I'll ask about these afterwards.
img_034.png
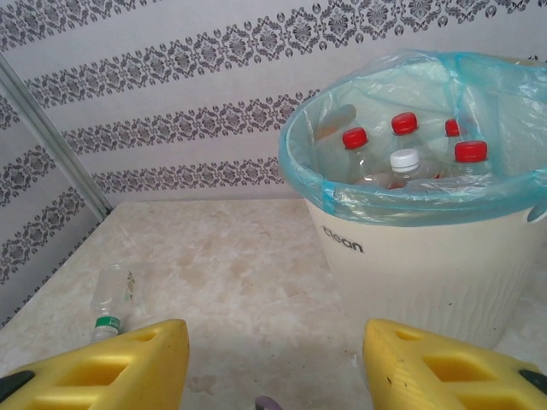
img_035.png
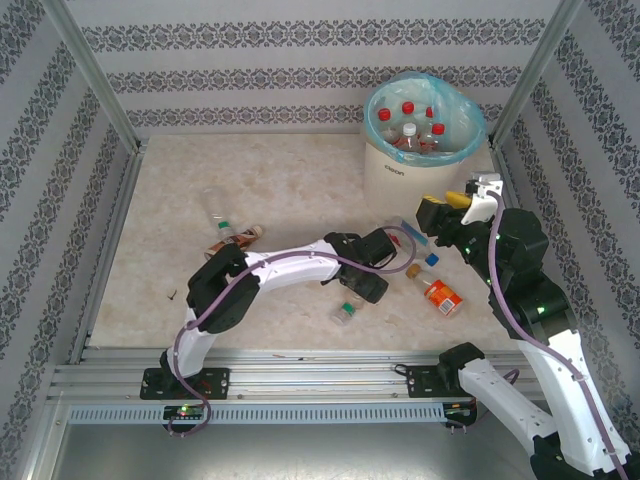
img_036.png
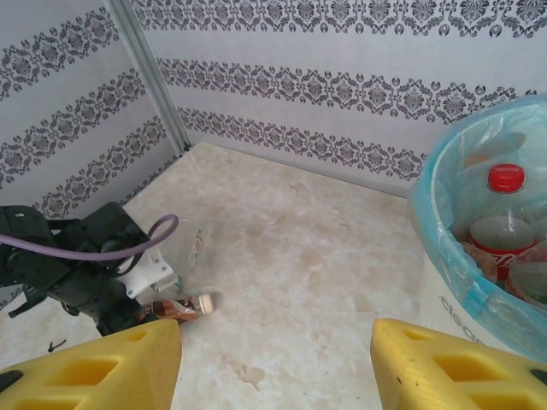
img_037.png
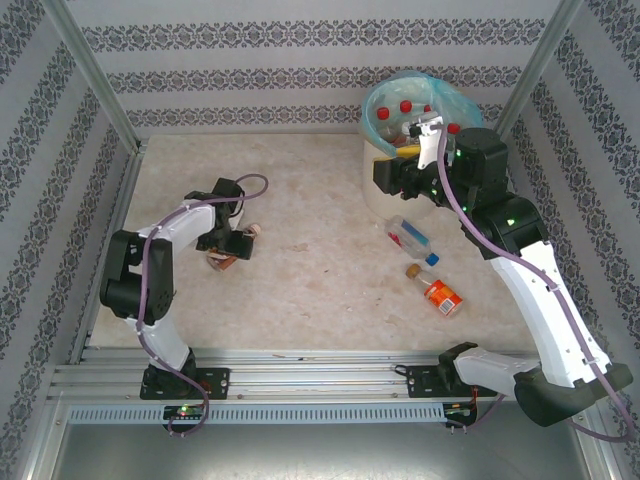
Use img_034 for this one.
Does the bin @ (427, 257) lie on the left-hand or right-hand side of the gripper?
Right
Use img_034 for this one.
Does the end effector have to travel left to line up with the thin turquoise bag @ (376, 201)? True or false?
False
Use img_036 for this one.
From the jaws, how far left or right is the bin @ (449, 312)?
Right: 14.0 centimetres
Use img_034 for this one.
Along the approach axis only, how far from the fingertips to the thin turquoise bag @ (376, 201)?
15.5 centimetres
